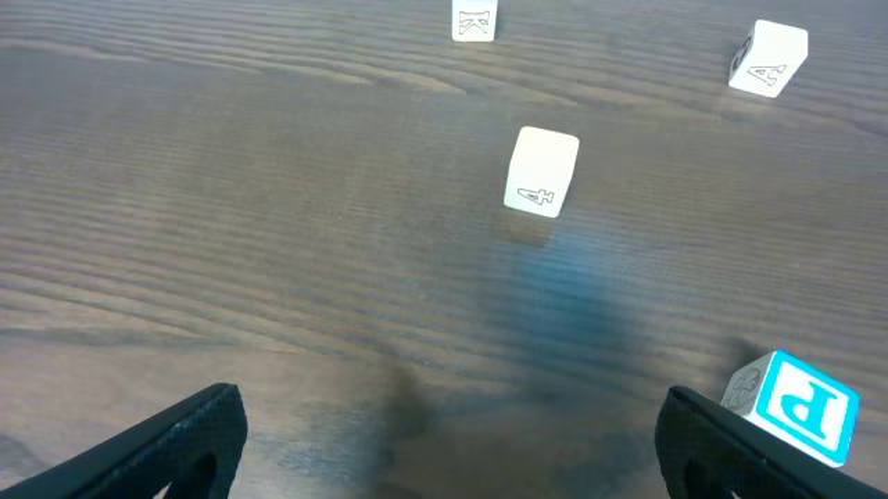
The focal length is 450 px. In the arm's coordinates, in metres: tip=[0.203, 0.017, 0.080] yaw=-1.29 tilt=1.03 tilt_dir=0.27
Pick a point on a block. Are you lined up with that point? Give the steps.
Block: at (799, 404)
Spot straight below the gripper: (441, 468)
Error right in the image ≈ 0.124 m
Error up in the image ≈ 0.016 m
Image right, in the arm's axes = (cos(yaw), sin(yaw)) = (cos(-1.29), sin(-1.29)) = (0.277, -0.961)
Image up, in the arm's axes = (-sin(yaw), cos(yaw)) = (0.961, 0.277)
Move = error right × image right + error up × image up = 0.124 × (0.277, -0.961) + 0.016 × (0.961, 0.277) = (0.050, -0.115) m
New position = tip + move = (0.203, 0.017) + (0.050, -0.115) = (0.253, -0.098) m
Distance to move = √(0.050² + (-0.115)²) = 0.125 m
Lined up (within 0.02 m)? 0.125 ≥ 0.02, so no
